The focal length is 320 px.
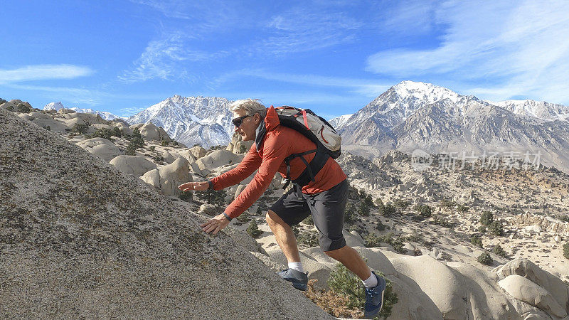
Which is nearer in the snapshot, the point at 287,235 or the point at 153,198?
the point at 153,198

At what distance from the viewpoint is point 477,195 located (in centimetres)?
7600

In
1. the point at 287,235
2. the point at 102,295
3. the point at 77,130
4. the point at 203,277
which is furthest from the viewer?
the point at 77,130

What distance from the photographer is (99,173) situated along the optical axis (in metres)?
3.45

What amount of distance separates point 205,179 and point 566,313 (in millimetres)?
32601

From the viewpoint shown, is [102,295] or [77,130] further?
[77,130]

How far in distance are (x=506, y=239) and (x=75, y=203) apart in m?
48.5

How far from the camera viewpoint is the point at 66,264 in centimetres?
268

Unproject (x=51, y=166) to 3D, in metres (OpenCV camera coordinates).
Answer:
(-2.32, 0.07, 3.18)

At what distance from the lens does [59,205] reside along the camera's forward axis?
9.64ft

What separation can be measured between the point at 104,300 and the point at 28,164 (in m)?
1.51

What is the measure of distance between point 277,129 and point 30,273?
260 cm

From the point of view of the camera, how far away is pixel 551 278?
65.9 ft

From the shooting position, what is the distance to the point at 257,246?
27.8 ft

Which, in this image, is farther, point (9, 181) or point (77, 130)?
point (77, 130)

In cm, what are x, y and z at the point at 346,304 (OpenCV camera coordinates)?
(166, 391, 864)

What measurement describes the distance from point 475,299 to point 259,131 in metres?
19.1

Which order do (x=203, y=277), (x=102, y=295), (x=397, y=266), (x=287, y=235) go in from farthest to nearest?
1. (x=397, y=266)
2. (x=287, y=235)
3. (x=203, y=277)
4. (x=102, y=295)

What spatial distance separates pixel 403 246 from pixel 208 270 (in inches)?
1284

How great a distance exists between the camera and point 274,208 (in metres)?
4.48

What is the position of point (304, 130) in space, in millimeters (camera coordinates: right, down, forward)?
(233, -351, 3811)

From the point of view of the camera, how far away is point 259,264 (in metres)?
3.91

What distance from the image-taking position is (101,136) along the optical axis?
151 feet
